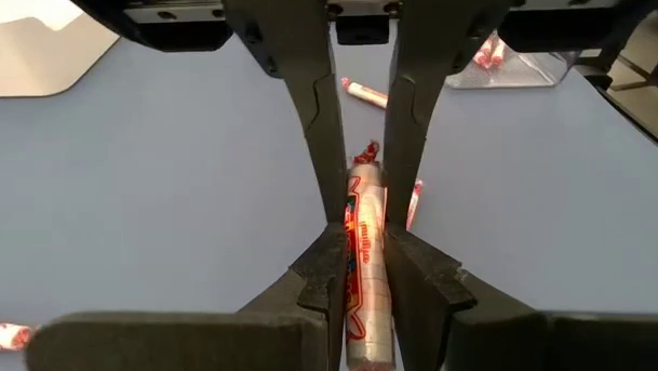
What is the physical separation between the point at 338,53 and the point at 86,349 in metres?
0.46

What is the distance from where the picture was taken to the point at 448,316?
58mm

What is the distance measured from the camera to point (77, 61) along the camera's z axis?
403 millimetres

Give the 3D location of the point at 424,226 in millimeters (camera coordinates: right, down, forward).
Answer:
(68, 29, 250)

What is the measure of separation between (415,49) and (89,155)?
32.3 centimetres

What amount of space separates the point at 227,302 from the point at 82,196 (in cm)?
16.2

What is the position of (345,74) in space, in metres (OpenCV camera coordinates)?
(0.019, -0.131, 0.412)

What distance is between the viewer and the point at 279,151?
312mm

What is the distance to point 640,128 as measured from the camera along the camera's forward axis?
330mm

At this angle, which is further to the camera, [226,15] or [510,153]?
[510,153]

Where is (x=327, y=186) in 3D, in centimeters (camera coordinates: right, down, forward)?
(0.0, 0.0, 11.0)

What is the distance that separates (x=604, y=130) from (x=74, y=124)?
51.7 cm

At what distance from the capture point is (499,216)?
0.26 meters

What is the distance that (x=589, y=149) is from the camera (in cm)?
30.8

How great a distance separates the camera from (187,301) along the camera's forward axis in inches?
8.35

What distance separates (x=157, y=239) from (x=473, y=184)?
24.2cm

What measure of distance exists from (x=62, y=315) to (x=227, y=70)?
1.000ft

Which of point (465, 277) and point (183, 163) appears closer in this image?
point (465, 277)

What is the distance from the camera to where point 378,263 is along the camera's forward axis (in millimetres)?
95

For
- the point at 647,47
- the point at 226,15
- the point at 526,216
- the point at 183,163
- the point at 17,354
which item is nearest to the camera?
the point at 226,15

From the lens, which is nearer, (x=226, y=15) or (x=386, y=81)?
(x=226, y=15)

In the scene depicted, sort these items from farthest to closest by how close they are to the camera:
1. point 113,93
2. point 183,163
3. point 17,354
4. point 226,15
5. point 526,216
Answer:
point 113,93 → point 183,163 → point 526,216 → point 17,354 → point 226,15

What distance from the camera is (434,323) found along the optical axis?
0.213 ft
